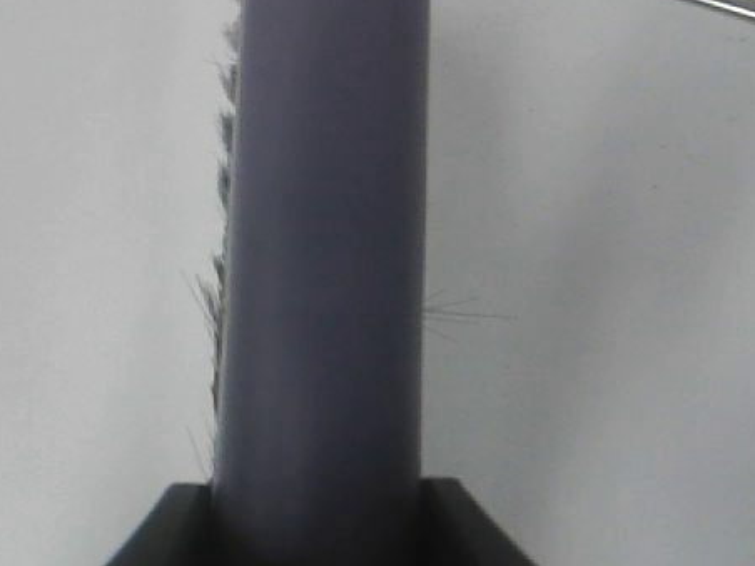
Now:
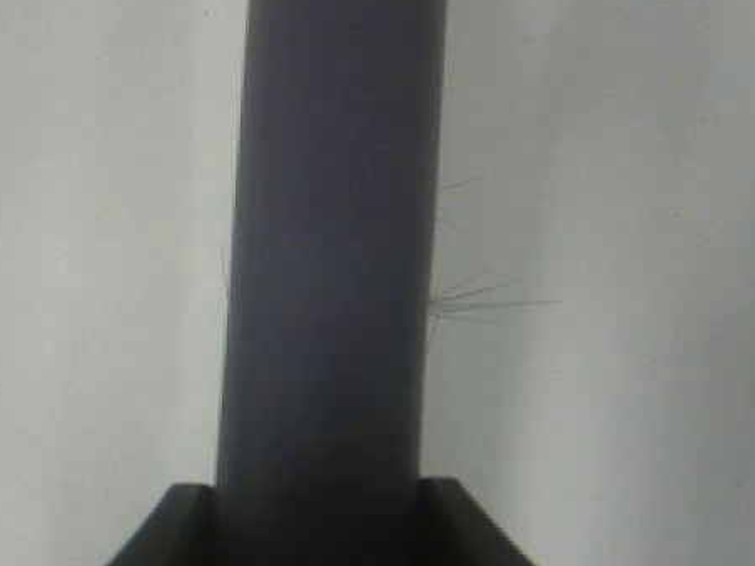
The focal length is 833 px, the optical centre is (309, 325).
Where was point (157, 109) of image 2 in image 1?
[572, 253]
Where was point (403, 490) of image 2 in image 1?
on the gripper
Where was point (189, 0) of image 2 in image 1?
[624, 163]
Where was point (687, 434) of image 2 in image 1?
out of view
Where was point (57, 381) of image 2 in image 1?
hidden
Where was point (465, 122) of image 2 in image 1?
out of view
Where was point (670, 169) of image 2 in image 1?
out of view
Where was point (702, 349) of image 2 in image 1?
out of view
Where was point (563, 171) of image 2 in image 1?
out of view
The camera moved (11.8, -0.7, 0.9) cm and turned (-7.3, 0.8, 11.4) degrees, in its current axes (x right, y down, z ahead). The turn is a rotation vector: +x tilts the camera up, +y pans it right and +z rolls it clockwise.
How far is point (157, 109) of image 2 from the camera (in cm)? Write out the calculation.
In image 1: (572, 253)
Lens distortion: small
With the camera's turn undone = (572, 253) rotated by (7.3, -0.8, -11.4) degrees = (535, 95)
Shift in x = 535 - 157 = 378 px
Pixels from centre = 535 - 309 = 226 px
Depth = (focal length * move right - pixels from centre * move ahead) / shift = (833 * 11.8 - 226 * 0.9) / 378 = (9829.4 - 203.4) / 378 = 9626 / 378 = 25.5 cm
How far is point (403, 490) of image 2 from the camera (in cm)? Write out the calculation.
In image 1: it moves with the camera, so can't triangulate
Depth: about 10.8 cm
